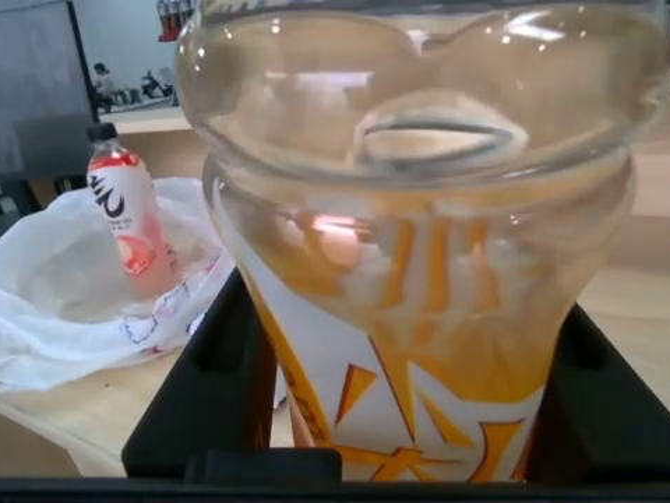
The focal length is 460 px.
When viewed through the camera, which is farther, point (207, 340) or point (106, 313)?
point (106, 313)

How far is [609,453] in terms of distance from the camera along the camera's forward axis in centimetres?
6.3

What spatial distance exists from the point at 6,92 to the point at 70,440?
2.471 ft

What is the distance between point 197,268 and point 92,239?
0.14 metres

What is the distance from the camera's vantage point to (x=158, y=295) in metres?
0.57

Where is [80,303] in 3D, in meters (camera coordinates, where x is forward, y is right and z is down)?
(0.581, -0.317, 0.065)

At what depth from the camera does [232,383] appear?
0.08 metres

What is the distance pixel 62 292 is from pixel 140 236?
0.438 ft

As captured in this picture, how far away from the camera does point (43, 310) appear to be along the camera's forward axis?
1.771 feet

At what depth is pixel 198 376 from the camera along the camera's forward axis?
0.265ft

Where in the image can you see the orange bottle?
[423, 239]

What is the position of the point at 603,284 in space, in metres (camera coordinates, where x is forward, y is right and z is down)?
(0.432, 0.258, 0.032)

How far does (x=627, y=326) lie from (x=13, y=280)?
2.026 ft

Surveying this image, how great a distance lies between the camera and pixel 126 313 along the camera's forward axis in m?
0.55

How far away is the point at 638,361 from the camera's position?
0.34 meters

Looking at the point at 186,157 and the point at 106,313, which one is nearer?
the point at 106,313

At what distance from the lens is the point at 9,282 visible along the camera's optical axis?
1.679ft

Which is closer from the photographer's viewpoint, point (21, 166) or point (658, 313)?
point (658, 313)
